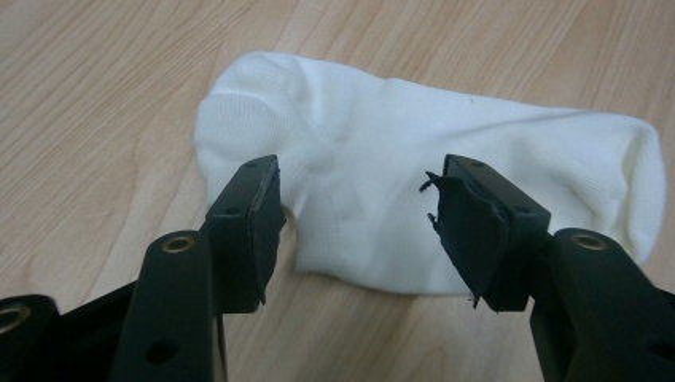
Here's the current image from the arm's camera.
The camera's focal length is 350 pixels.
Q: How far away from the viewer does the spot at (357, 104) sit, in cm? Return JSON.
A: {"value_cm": 11.1}
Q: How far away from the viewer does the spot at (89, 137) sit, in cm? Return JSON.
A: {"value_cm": 13.5}
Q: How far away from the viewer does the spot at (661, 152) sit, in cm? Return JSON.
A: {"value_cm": 13.2}
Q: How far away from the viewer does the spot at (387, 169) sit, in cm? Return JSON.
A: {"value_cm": 10.3}
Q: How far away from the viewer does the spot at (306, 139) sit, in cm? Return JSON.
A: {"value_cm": 10.4}
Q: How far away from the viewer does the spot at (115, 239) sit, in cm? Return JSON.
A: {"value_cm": 12.1}
